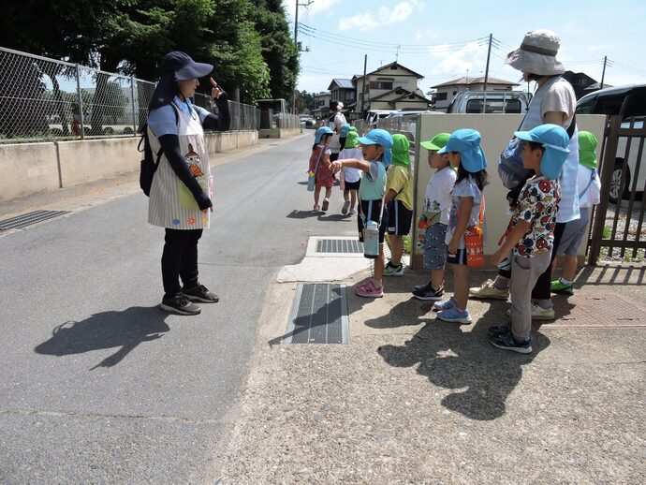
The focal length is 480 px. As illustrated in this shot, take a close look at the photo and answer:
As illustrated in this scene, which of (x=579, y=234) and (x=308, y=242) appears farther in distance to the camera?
(x=308, y=242)

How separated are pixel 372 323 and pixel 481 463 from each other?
64.0 inches

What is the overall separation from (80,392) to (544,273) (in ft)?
10.9

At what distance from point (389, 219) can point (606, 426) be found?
2516 mm

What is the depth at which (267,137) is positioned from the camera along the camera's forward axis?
35750 mm

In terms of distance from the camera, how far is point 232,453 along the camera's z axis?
7.62 ft

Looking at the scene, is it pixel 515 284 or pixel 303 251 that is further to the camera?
pixel 303 251

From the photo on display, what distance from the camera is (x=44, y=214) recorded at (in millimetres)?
7074

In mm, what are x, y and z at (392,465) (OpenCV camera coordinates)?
(328, 1049, 2256)

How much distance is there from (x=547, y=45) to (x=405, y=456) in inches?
116

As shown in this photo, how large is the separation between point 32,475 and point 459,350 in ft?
8.46

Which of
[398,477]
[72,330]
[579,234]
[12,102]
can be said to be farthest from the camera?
[12,102]

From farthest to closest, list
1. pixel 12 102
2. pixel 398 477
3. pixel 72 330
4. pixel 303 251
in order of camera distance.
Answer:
pixel 12 102 → pixel 303 251 → pixel 72 330 → pixel 398 477

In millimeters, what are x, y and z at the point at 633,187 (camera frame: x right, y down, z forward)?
(3213, -567, 4969)

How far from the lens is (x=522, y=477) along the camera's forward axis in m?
2.18

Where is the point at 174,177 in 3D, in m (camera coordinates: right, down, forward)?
(-1.13, -0.49, 3.65)

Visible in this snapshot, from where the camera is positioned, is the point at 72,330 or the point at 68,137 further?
the point at 68,137

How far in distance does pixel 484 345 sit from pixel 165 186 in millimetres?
2645

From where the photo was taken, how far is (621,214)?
8.65m

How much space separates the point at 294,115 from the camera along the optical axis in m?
47.9

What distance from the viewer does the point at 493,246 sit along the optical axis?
4.94m

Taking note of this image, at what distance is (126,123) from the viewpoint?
12.4 m

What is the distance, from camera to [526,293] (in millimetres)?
3248
